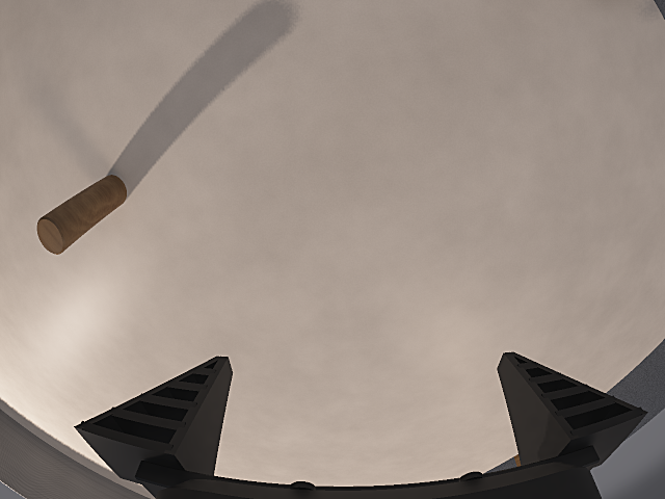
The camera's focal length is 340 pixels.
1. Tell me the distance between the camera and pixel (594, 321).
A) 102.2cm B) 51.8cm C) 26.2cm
C
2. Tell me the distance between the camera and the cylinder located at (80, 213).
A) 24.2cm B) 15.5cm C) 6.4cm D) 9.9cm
B
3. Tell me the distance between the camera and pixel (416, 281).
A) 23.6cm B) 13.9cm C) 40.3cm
A
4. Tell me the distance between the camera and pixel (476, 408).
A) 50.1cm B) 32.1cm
B
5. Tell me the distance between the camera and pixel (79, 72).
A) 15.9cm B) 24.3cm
A
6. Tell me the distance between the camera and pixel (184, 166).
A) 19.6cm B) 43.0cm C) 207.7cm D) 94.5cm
A
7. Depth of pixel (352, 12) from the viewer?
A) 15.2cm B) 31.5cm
A
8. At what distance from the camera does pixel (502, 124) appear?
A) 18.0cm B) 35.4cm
A
